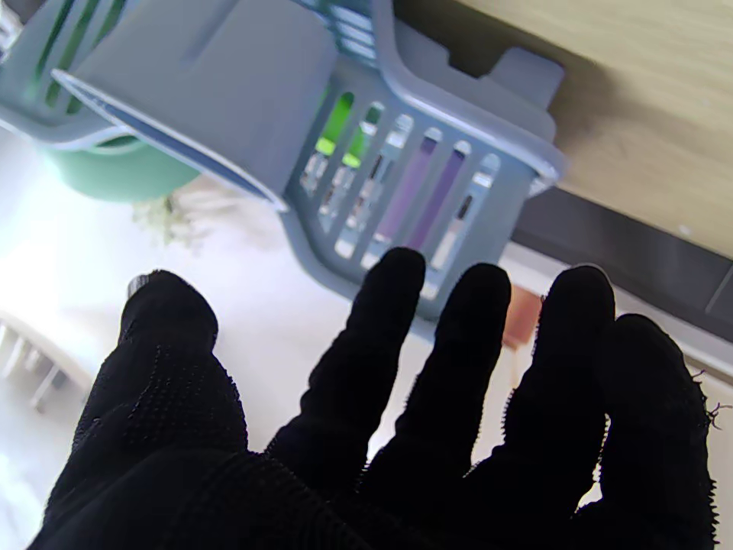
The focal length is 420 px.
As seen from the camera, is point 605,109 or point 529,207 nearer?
point 605,109

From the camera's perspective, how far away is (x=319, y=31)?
9.57 inches

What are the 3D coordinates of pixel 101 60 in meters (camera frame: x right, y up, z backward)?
(-0.139, 0.112, -0.225)

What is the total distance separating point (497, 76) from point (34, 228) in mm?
1063

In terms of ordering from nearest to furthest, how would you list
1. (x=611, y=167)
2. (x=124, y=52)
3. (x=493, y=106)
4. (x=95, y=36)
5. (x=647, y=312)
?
(x=124, y=52)
(x=493, y=106)
(x=95, y=36)
(x=611, y=167)
(x=647, y=312)

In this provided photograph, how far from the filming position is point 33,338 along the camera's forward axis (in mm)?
978

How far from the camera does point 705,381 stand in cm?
51.8

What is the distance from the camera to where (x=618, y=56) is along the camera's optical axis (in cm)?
22.7

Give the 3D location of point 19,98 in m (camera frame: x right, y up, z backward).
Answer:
(-0.254, 0.129, -0.315)

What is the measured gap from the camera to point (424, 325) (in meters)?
0.280

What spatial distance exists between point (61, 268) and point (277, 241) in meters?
0.532

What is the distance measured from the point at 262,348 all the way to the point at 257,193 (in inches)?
22.28

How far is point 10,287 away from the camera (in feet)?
3.199

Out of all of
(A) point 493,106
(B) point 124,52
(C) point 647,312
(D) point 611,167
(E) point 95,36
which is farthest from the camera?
(C) point 647,312

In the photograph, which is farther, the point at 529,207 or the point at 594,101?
the point at 529,207

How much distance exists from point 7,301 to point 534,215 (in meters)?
1.146

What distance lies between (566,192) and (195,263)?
2.273ft

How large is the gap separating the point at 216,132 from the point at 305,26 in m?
0.082

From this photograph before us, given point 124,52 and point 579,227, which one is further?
point 579,227

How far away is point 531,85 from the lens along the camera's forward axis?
10.41 inches

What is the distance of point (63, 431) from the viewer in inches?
35.44

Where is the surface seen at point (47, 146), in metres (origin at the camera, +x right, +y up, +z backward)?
(-0.228, 0.092, -0.307)

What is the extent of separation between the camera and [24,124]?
1.007 feet
